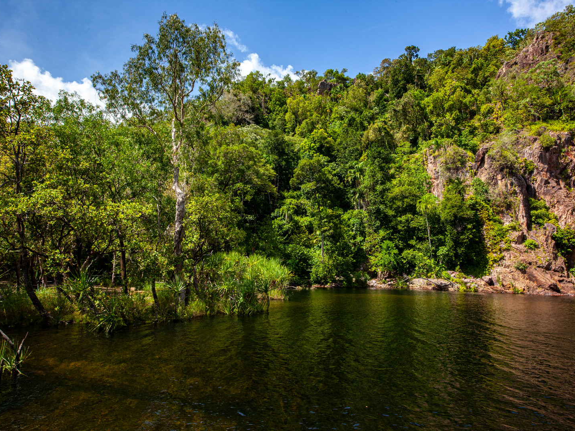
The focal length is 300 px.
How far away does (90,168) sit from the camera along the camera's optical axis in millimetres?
15622

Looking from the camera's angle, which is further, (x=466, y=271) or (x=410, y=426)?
(x=466, y=271)

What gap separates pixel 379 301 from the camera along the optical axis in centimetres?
2450

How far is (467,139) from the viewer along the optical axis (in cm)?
5047

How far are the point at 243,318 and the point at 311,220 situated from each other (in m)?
27.8

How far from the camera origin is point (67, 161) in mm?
14309

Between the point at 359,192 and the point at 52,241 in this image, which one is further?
the point at 359,192

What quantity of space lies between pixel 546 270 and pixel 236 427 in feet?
134

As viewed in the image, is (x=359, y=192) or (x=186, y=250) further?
(x=359, y=192)

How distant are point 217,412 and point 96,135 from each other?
1999 cm

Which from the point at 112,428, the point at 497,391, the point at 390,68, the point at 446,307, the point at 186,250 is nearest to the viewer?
the point at 112,428

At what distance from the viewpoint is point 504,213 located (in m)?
39.1

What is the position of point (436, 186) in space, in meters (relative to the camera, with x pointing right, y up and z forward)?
(22.66, 4.34, 45.56)

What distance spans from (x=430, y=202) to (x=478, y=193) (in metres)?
6.25

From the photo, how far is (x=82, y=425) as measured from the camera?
591cm

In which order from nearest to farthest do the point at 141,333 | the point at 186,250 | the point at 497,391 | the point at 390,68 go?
the point at 497,391 < the point at 141,333 < the point at 186,250 < the point at 390,68

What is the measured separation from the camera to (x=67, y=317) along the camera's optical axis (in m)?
14.8

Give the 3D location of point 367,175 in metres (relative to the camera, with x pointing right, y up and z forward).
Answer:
(13.14, 6.56, 48.93)

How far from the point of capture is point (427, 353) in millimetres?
10771

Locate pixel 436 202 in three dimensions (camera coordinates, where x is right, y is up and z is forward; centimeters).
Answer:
(2142, 193, 4318)

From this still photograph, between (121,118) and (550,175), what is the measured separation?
49.4 meters

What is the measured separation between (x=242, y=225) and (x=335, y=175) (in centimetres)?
2067

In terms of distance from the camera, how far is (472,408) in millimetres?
6768
